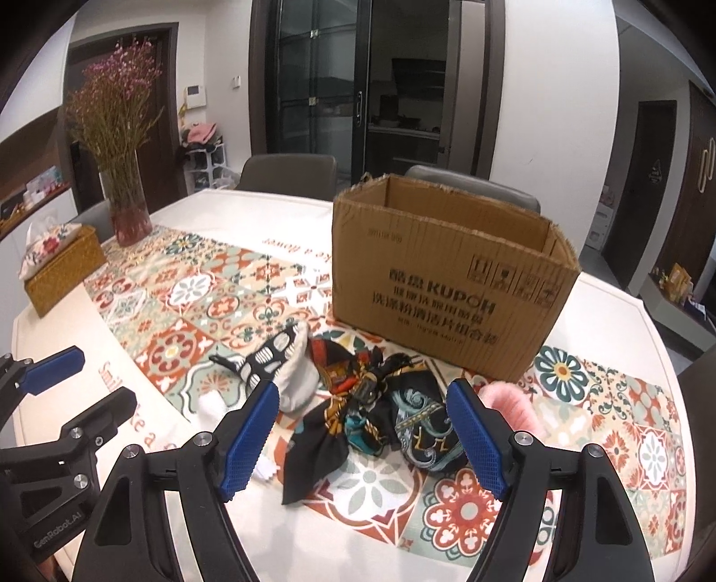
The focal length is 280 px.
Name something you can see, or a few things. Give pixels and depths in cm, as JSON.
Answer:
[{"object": "open cardboard box", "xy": [448, 278], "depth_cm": 23.0}]

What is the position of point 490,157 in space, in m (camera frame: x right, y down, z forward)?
(0.609, -0.720, 1.070)

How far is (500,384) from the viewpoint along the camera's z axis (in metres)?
0.210

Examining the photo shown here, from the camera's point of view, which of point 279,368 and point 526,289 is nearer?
point 526,289

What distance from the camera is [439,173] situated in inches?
24.42

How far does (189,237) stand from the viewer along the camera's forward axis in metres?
0.533

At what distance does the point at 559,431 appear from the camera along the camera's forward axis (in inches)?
8.52

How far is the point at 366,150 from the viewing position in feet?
4.731

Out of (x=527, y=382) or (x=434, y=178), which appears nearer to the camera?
(x=527, y=382)

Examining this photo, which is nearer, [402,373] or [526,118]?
[402,373]

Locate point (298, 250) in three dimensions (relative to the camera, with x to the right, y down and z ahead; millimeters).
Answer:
(-115, -105, 478)

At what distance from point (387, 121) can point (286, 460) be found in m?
3.866

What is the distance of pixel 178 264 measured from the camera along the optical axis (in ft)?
1.453

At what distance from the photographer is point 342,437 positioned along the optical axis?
0.209m

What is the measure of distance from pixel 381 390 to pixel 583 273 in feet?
1.796

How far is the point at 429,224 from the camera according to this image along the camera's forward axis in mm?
211

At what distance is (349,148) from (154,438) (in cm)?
169.7

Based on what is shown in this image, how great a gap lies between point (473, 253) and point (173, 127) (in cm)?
230.1
